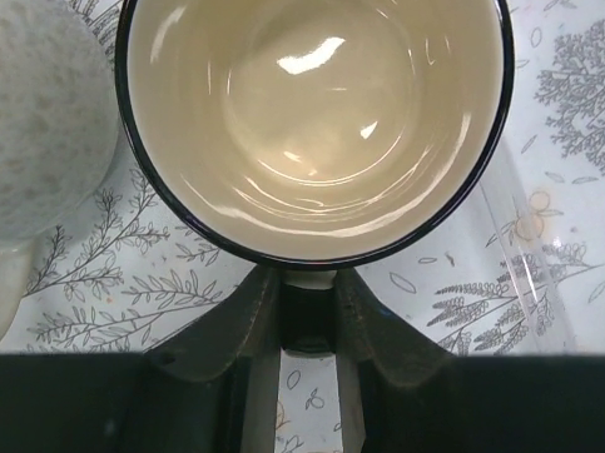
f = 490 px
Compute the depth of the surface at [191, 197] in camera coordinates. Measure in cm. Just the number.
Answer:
11.9
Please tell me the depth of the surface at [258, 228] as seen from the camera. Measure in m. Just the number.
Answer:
0.122
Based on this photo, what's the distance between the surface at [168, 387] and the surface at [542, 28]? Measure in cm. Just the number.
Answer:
20.2
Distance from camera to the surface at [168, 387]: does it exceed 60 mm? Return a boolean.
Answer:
false
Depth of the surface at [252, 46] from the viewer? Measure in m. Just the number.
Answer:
0.137
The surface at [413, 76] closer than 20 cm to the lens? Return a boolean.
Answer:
true
